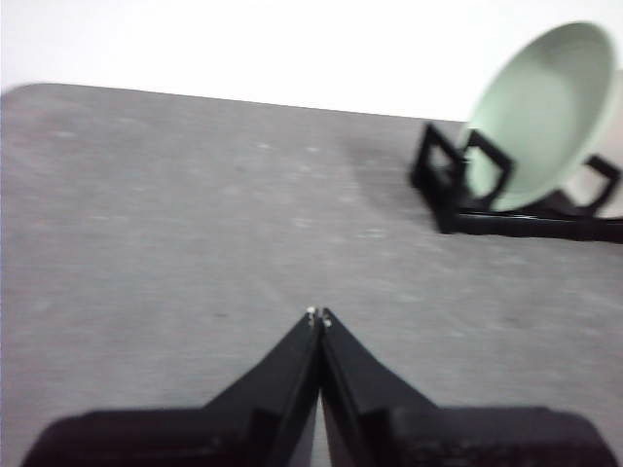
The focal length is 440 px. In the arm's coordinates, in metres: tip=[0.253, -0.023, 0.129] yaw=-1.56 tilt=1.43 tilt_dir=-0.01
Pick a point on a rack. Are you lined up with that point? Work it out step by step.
Rack: at (516, 215)
Where the gripper would land if lowered vertically: below the picture
Gap right in the picture ~ 0.220 m
Gap up in the picture ~ 0.308 m
Picture right, in the arm's axes = (cos(yaw), sin(yaw)) = (cos(-1.56), sin(-1.56)) = (0.011, -1.000)
Picture up, in the arm's axes = (-sin(yaw), cos(yaw)) = (1.000, 0.011)
Move = gap right * picture right + gap up * picture up = 0.220 * (0.011, -1.000) + 0.308 * (1.000, 0.011) = (0.310, -0.217) m
Goal = tip + move = (0.253, -0.023) + (0.310, -0.217) = (0.563, -0.240) m
Length of the move = sqrt(0.310**2 + (-0.217)**2) = 0.378 m
Lined up (within 0.02 m)? 0.378 >= 0.02, so no
